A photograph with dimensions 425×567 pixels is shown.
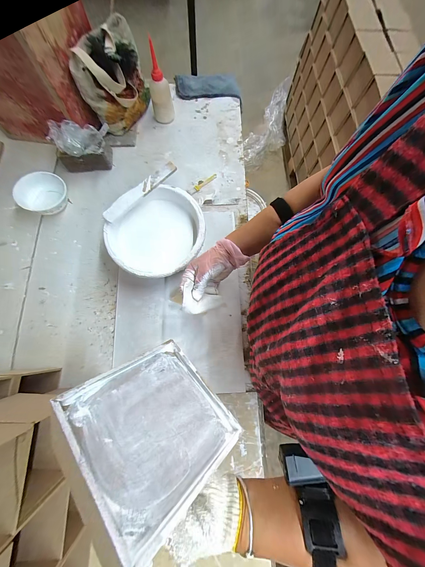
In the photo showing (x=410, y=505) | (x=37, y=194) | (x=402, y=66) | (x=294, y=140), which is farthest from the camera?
(x=294, y=140)

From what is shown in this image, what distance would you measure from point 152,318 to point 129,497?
1.254 feet

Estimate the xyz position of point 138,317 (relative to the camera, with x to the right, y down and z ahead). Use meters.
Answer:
(-0.177, 0.081, 0.505)

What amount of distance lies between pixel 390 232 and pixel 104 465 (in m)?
0.247

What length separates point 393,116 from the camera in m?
0.142

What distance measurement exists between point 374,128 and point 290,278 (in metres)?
0.125

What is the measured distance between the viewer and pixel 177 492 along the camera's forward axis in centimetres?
14.8

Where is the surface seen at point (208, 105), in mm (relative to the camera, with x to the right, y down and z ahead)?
(-12, -569, 677)

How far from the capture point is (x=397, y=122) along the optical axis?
0.460 ft

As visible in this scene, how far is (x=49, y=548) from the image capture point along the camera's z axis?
322 mm

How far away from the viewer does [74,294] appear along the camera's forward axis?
522mm

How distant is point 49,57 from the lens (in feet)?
1.467

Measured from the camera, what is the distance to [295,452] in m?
0.242

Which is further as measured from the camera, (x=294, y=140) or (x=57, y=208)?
(x=294, y=140)

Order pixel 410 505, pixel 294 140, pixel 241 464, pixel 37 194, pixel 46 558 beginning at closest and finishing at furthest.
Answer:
pixel 410 505
pixel 46 558
pixel 241 464
pixel 37 194
pixel 294 140

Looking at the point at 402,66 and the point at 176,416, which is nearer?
the point at 176,416

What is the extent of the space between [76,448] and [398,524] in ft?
0.661

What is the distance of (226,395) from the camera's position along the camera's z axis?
47.2cm

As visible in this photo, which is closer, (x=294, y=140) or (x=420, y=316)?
(x=420, y=316)

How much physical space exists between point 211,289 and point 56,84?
576 mm

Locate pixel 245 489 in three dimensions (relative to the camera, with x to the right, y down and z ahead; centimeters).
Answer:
(4.0, 24.7, 25.5)

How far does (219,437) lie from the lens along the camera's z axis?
18.6cm

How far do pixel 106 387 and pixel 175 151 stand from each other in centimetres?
66.1
